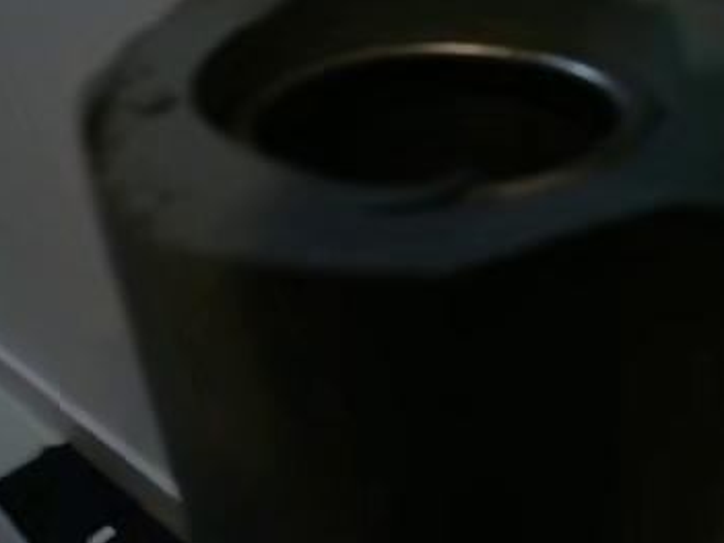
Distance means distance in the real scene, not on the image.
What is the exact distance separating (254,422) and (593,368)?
0.031 m

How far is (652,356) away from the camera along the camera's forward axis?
0.086 meters

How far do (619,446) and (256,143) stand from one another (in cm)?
5.0

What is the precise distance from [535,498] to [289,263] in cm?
3.3

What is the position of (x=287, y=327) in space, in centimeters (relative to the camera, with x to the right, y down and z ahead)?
(-0.6, 0.5, 7.0)

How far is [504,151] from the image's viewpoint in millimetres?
103

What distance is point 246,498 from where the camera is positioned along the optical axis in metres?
0.081

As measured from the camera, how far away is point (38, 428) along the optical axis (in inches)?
52.13

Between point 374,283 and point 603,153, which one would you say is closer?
point 374,283

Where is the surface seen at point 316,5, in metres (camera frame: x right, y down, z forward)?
(-0.006, -0.035, 0.109)

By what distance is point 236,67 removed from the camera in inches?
3.97

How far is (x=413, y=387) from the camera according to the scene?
0.072 m

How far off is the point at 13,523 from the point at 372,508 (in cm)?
122.8

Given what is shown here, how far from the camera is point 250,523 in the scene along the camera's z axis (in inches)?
3.24

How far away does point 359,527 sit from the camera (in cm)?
7.9

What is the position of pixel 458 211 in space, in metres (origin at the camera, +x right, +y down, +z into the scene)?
(0.008, -0.005, 0.073)

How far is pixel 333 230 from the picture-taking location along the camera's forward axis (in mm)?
70

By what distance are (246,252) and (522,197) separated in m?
0.026

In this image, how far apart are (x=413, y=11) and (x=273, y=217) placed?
53 mm
